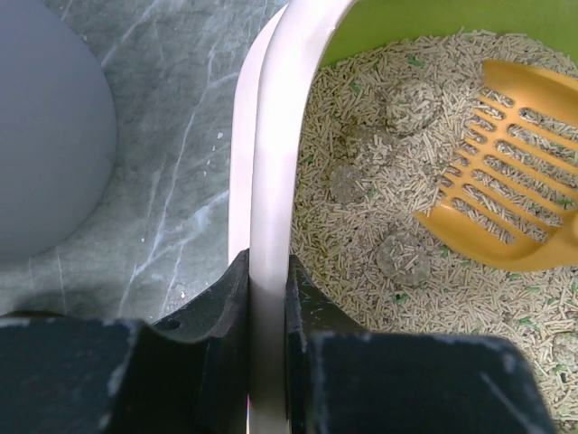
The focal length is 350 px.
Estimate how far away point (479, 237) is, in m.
0.232
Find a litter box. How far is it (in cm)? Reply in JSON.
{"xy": [310, 33], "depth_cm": 10.1}
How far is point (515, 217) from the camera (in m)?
0.231
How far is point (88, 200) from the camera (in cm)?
24.9
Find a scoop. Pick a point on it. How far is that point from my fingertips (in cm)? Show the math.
Where the fingertips would meet: at (273, 261), depth ≈ 14.9 cm
Scoop: at (543, 90), depth ≈ 21.2 cm
Forward = object depth − fingertip depth = 21.2 − 14.9 = 6.3 cm
Right of the fingertips ≈ 16.1 cm
Down from the fingertips ≈ -9.5 cm
Distance = √(forward² + right² + down²) = √(6.3² + 16.1² + (-9.5)²) = 19.7 cm
